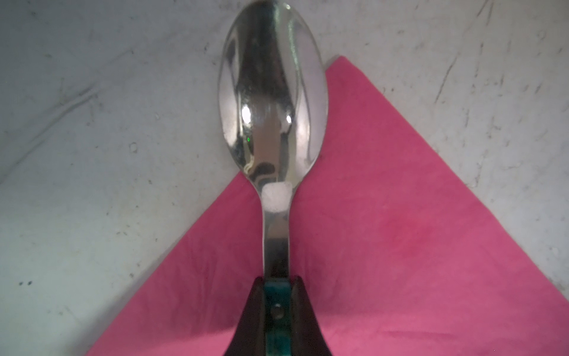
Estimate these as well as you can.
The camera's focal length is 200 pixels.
**How far left/right, up/down and in/out from the fingertips is the pink paper napkin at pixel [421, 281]? Report lengths in millimeters. Digits only. Use signs: + is left and down and forward.**
[-70, -1, 3]

**How much space is there between your fingertips and the spoon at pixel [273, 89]? Report lengths in millimeters. Digits only.**
83

